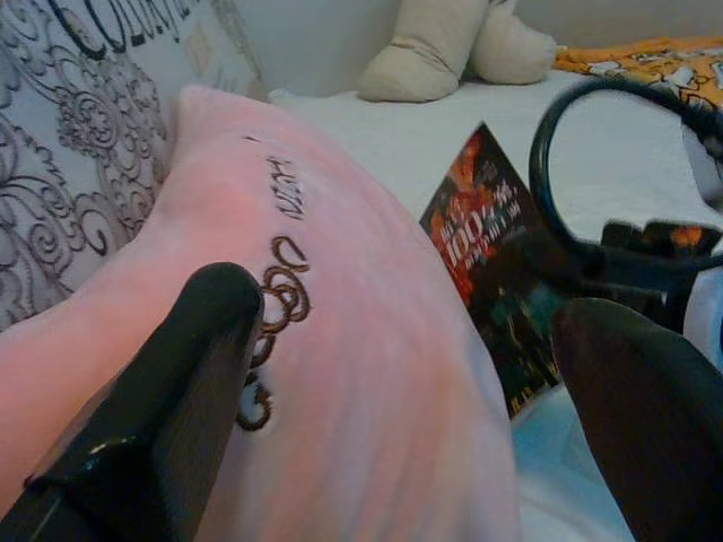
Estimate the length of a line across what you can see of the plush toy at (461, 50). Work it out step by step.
Actual size ~ 41.4 cm
Edge pixels: (383, 50), (555, 50)
Apparent size = 555 - 383 = 172 px
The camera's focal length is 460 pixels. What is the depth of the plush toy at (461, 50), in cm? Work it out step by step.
Distance from the camera = focal length * actual size / apparent size = 460 * 41.4 / 172 = 110.7 cm
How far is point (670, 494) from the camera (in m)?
0.066
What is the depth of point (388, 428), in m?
0.147
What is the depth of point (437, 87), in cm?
104.7
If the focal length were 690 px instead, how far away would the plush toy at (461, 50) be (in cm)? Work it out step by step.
Distance from the camera = focal length * actual size / apparent size = 690 * 41.4 / 172 = 166.1 cm
